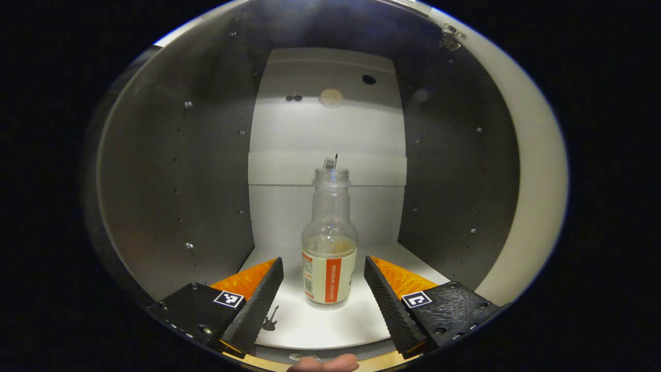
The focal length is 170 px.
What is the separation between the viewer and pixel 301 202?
33.7cm

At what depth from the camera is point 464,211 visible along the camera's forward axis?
0.182m

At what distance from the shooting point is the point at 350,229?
0.542 ft

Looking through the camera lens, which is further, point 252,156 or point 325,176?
point 252,156

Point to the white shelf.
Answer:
[331,325]

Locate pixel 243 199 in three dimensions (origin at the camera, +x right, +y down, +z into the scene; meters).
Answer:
(-0.171, 0.026, 0.298)

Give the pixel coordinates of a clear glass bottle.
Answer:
[329, 248]

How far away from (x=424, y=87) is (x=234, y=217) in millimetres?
469

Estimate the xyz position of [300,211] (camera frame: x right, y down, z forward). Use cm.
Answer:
(-5.9, 5.5, 33.9)

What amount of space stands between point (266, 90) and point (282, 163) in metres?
0.212

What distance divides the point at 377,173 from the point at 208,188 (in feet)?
1.049

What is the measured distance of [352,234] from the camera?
0.163 metres

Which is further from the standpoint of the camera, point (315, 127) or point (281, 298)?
point (315, 127)

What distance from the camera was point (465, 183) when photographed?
182 millimetres

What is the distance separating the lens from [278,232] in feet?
1.113

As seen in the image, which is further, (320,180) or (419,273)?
(419,273)

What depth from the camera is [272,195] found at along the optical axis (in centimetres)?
32.8

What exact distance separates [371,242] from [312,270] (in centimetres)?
25.3

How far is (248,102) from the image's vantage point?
27.3 cm
